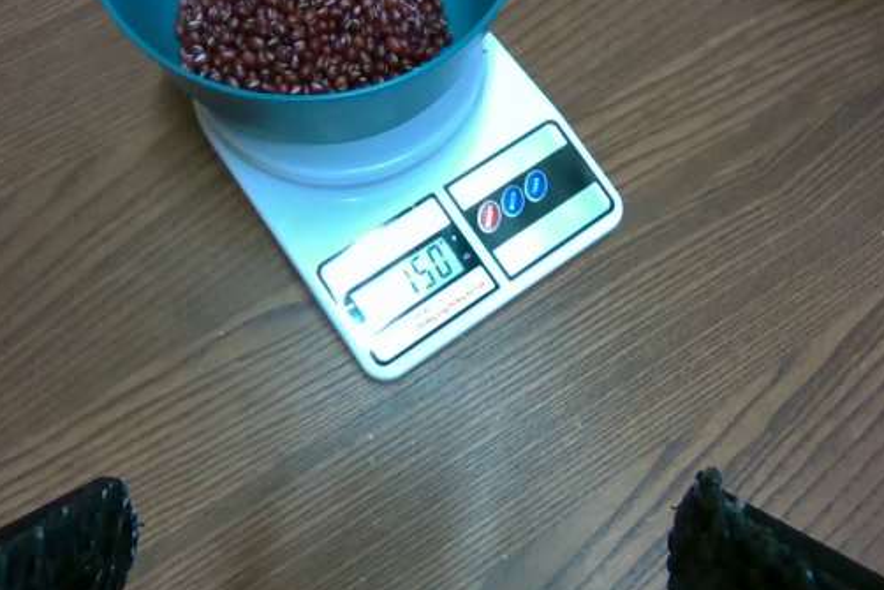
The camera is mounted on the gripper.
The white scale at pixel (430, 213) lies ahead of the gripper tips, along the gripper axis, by 19.3 cm.
